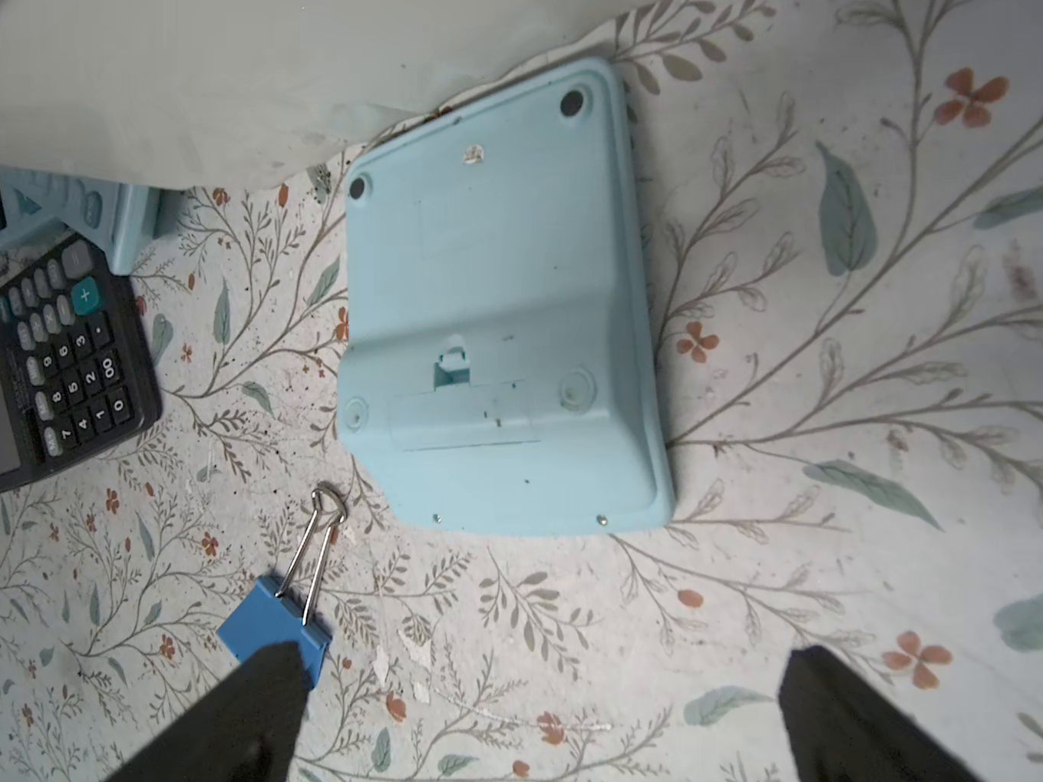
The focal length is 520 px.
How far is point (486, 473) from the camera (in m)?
0.179
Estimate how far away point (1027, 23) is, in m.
0.126
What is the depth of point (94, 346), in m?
0.308
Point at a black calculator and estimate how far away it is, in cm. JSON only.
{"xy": [45, 356], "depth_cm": 32.2}
